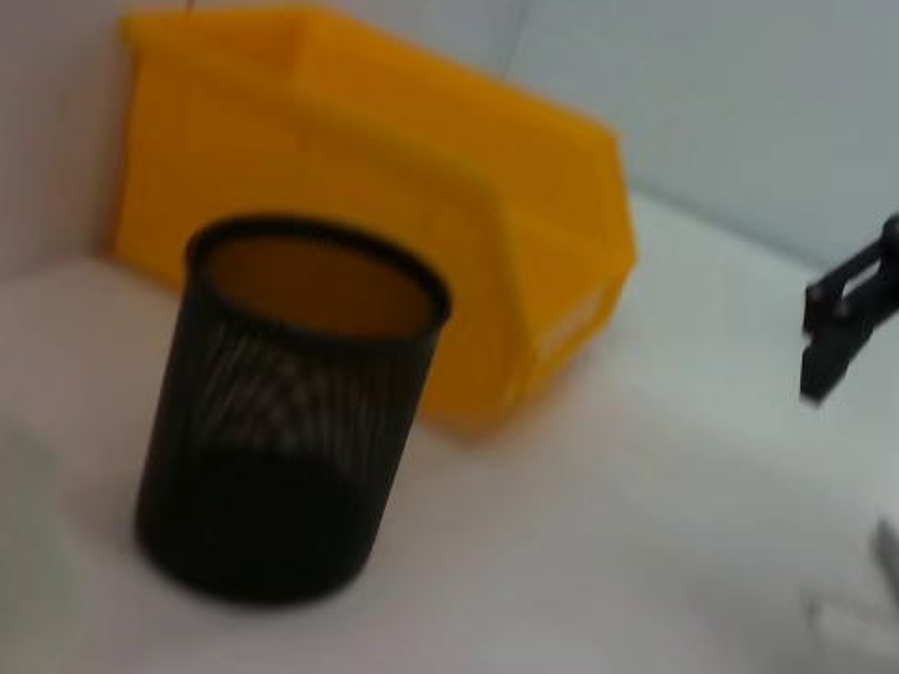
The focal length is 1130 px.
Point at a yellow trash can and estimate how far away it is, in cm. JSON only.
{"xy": [296, 110], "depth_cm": 46.0}
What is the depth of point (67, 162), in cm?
48.7
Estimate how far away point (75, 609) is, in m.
0.333
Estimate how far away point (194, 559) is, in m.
0.349
